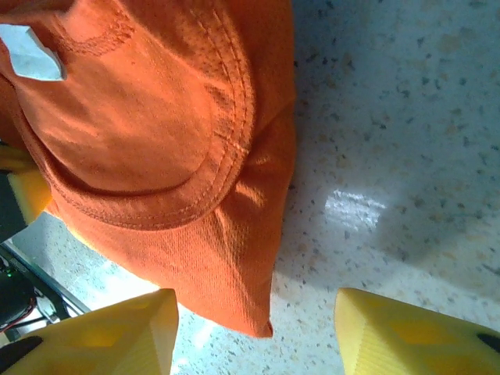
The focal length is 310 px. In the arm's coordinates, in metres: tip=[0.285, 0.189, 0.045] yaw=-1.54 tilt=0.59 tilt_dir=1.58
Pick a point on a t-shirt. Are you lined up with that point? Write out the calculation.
T-shirt: at (226, 258)
Going straight down, the gripper lands at: (305, 245)
Offset right in the picture ≈ -0.018 m
Offset up in the picture ≈ 0.005 m (measured in the arm's xy plane; from this camera angle, the point appears below the landing spot)
Picture right, in the arm's axes = (cos(yaw), sin(yaw)) = (cos(-1.54), sin(-1.54)) = (0.031, -1.000)
Picture up, in the arm's axes = (-sin(yaw), cos(yaw)) = (1.000, 0.031)
Move = offset right * picture right + offset up * picture up = -0.018 * (0.031, -1.000) + 0.005 * (1.000, 0.031) = (0.004, 0.018) m
Target = tip + move = (0.285, 0.189) + (0.004, 0.018) = (0.289, 0.207) m
Distance to move = sqrt(0.004^2 + 0.018^2) = 0.018 m
Lined up (within 0.02 m)? 0.018 < 0.02, so yes
